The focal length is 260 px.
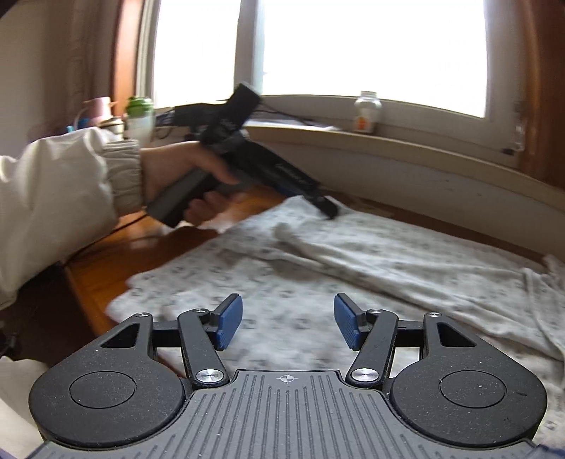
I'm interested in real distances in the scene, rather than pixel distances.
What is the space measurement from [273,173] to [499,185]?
12.77 inches

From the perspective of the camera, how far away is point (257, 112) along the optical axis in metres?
0.599

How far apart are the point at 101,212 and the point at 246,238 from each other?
0.165 m

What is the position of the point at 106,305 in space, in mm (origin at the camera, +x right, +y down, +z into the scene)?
(-151, 57, 174)

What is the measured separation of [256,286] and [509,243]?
0.410m

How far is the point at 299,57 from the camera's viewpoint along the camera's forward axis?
559mm

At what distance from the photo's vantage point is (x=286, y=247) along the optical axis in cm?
25.8

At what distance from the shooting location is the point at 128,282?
0.198 metres

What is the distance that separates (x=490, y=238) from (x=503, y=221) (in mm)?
39

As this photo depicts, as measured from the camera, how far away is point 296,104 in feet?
1.889

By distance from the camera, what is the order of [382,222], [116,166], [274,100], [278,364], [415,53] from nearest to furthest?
1. [278,364]
2. [116,166]
3. [382,222]
4. [415,53]
5. [274,100]

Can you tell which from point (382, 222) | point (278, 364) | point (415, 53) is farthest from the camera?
point (415, 53)

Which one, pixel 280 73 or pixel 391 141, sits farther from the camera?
pixel 280 73

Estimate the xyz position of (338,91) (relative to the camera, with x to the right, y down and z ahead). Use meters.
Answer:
(0.113, -0.338, 0.543)

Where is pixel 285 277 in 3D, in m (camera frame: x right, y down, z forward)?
(-0.004, 0.035, 0.221)

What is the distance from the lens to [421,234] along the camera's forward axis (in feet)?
0.976

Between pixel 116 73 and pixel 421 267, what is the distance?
1.352 metres

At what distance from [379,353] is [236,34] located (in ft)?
2.735

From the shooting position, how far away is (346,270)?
218mm

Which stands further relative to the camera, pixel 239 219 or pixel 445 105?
pixel 445 105

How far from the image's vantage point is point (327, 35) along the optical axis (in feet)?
1.633

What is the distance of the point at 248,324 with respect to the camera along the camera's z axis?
0.564ft

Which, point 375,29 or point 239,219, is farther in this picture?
point 375,29
